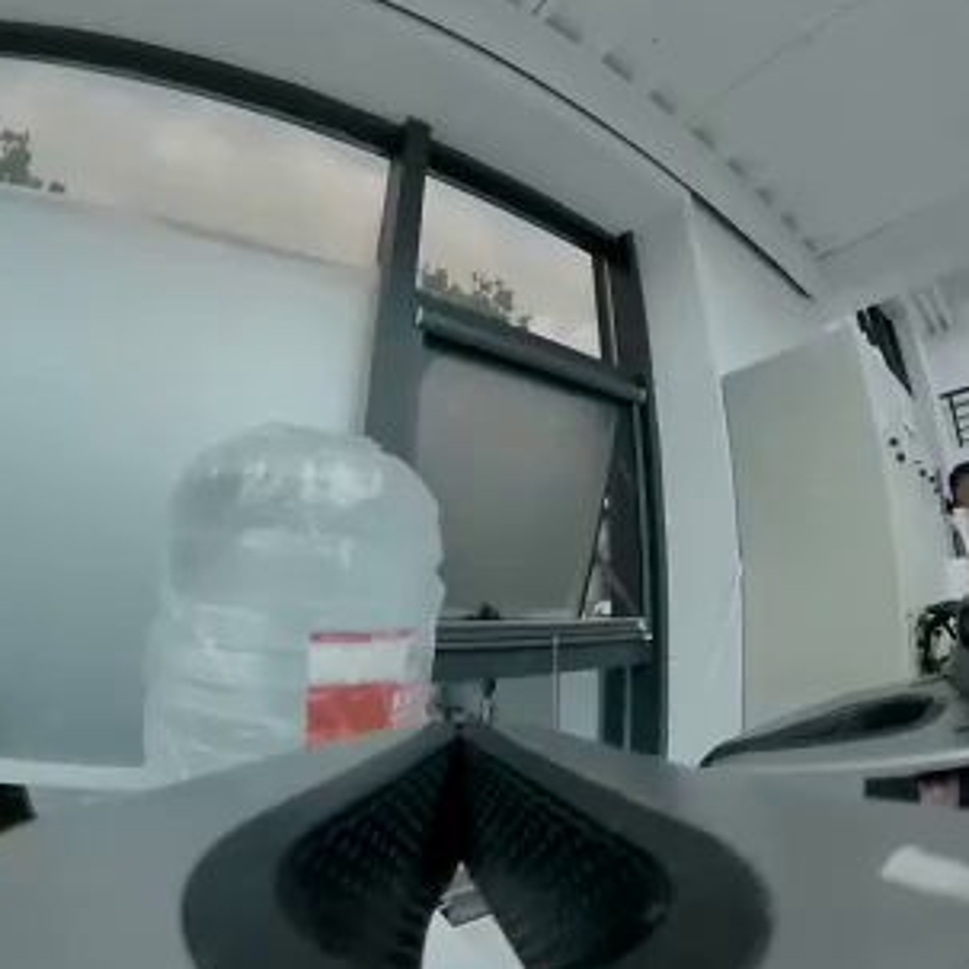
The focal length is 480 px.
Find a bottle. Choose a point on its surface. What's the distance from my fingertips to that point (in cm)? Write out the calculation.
Where the fingertips would meet: pixel (495, 711), depth ≈ 11.0 cm
Bottle: pixel (292, 590), depth ≈ 34.8 cm
Ahead = object depth - fingertip depth = 34.8 - 11.0 = 23.8 cm
Right of the fingertips ≈ -13.6 cm
Down from the fingertips ≈ 2.2 cm
Straight-line distance = √(ahead² + right² + down²) = √(23.8² + (-13.6)² + 2.2²) = 27.5 cm
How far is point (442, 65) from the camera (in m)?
1.101
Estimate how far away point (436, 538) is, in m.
0.480
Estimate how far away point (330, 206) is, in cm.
118.1
